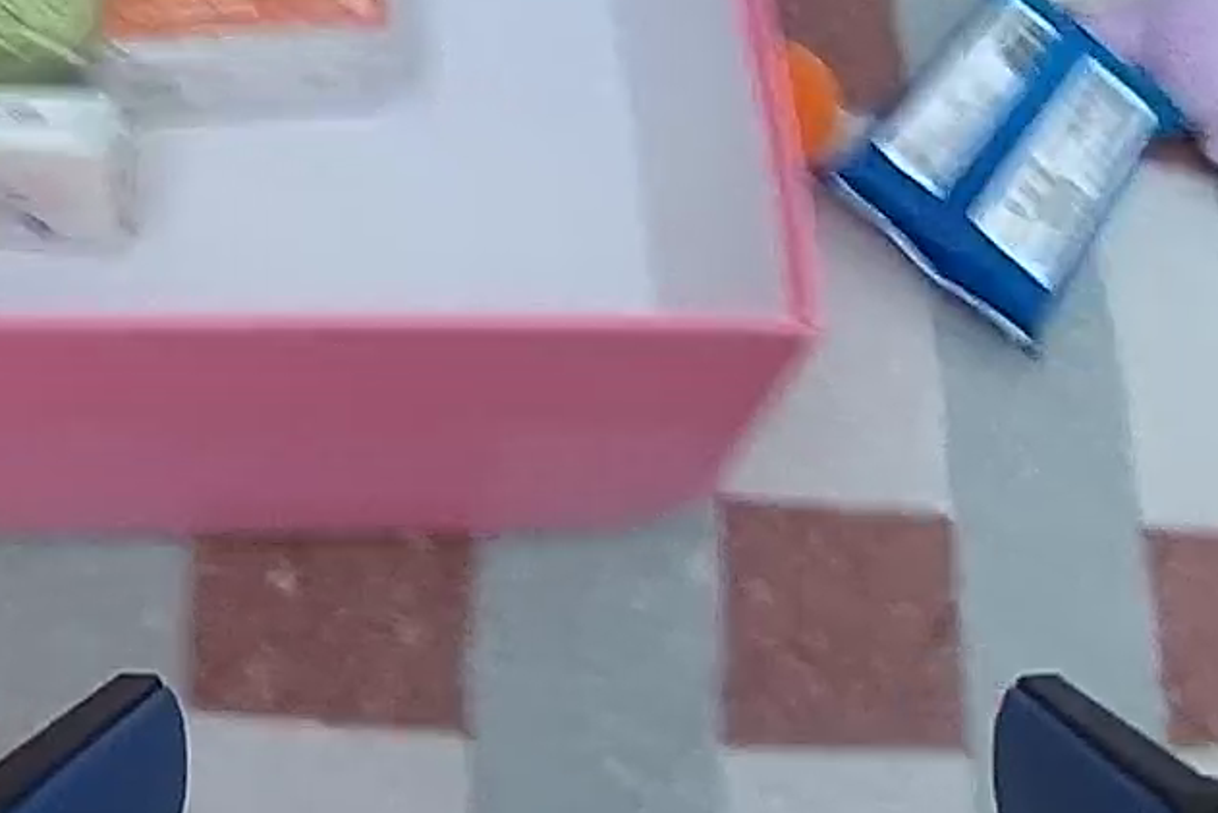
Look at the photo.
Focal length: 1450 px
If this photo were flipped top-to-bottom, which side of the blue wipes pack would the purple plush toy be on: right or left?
right
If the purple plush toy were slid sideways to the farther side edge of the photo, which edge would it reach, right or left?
left
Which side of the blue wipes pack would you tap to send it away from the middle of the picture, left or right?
left
